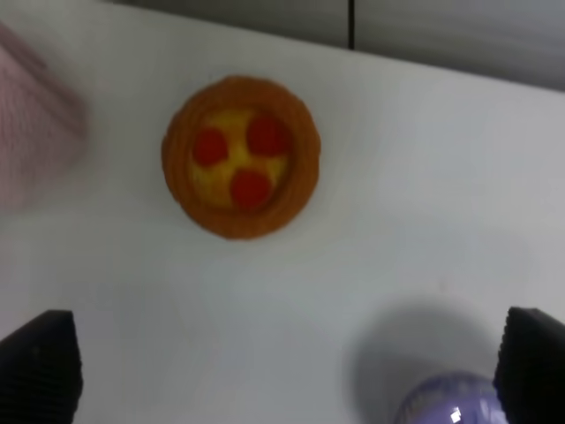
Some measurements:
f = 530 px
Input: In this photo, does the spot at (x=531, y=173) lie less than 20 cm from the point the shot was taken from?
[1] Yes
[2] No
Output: 2
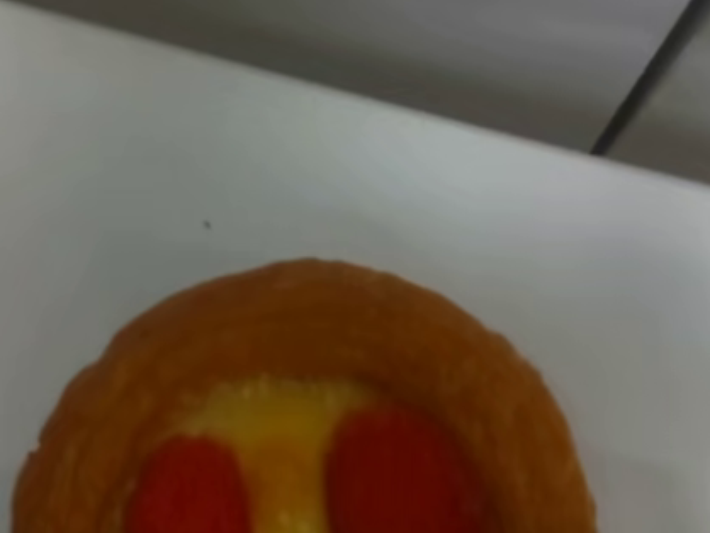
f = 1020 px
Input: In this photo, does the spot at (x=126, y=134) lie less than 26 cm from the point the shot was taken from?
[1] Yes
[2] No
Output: 1
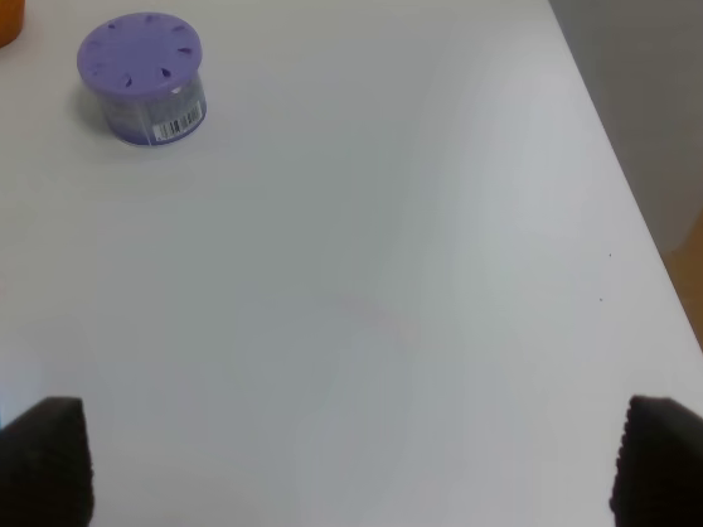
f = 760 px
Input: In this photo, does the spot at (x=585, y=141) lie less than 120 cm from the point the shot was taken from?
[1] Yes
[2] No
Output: 1
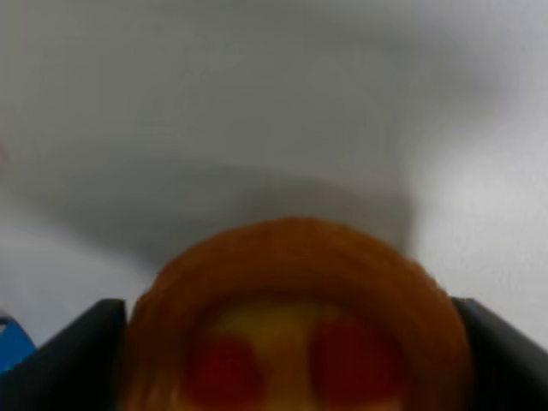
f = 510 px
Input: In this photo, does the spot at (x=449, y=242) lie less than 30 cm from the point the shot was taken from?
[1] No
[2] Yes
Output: 2
